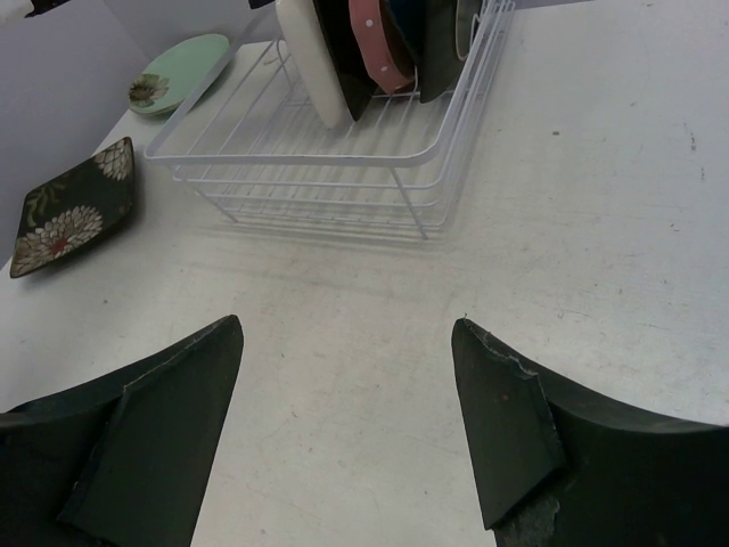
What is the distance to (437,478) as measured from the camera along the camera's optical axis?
1.016 feet

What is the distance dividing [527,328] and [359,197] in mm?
224

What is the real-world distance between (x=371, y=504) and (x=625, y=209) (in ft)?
1.011

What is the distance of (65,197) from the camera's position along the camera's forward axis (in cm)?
66.0

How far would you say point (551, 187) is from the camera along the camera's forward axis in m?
0.402

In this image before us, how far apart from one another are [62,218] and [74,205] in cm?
2.5

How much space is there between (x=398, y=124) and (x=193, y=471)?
0.472 metres

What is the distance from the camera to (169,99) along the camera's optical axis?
0.723m

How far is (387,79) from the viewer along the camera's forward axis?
0.472m

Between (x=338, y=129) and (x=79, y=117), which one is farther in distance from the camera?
(x=79, y=117)

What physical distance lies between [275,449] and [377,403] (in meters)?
0.092

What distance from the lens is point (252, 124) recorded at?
61.6 centimetres

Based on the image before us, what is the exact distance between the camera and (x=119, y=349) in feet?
1.573

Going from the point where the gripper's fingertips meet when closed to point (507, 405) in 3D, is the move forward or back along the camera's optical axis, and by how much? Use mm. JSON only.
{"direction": "back", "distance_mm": 52}

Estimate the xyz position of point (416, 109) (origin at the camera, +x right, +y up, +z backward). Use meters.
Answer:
(0.060, 0.198, -0.518)

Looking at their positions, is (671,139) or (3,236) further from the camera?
(3,236)

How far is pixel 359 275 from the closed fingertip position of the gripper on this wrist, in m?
0.274

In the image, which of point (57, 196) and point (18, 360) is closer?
point (18, 360)

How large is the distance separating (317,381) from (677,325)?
27.4 centimetres

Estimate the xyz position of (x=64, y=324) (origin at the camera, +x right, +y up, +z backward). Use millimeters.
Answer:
(-362, -53, -532)

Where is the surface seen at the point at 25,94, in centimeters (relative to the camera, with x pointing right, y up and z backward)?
(-52.0, 28.5, -67.7)

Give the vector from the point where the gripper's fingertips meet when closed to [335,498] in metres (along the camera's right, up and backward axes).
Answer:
(-0.015, -0.143, -0.176)

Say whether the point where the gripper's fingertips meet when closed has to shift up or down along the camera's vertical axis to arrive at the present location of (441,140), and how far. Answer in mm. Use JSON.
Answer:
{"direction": "up", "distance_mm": 117}

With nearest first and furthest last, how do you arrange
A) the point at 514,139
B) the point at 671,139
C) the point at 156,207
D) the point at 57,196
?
1. the point at 671,139
2. the point at 514,139
3. the point at 156,207
4. the point at 57,196

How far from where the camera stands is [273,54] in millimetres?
701

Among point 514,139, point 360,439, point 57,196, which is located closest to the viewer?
point 360,439

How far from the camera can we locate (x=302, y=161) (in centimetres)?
36.1
